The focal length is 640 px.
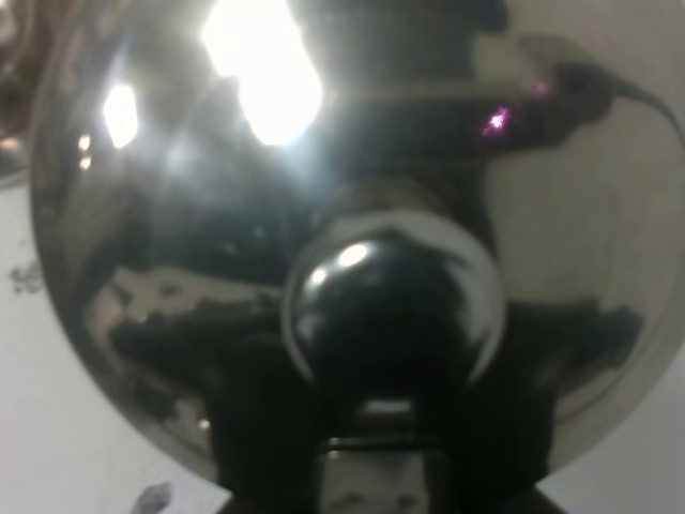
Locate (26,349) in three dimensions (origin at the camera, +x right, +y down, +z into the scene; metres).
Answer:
(-0.094, 0.026, 0.195)

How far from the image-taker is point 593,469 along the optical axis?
9.94 inches

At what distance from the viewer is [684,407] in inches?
10.28

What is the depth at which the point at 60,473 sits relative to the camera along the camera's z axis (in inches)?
7.85

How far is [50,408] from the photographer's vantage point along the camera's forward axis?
7.77 inches

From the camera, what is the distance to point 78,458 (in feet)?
0.657

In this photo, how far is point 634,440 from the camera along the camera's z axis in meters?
0.257

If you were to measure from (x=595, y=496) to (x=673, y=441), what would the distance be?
41 millimetres

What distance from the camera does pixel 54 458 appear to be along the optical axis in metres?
0.199

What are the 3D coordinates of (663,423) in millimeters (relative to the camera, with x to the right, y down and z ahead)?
(129, 65, 260)

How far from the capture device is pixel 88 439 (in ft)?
0.658

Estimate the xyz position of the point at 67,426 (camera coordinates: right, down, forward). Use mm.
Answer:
(-83, 50, 199)

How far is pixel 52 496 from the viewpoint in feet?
0.653

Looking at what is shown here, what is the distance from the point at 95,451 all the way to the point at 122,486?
0.56 inches
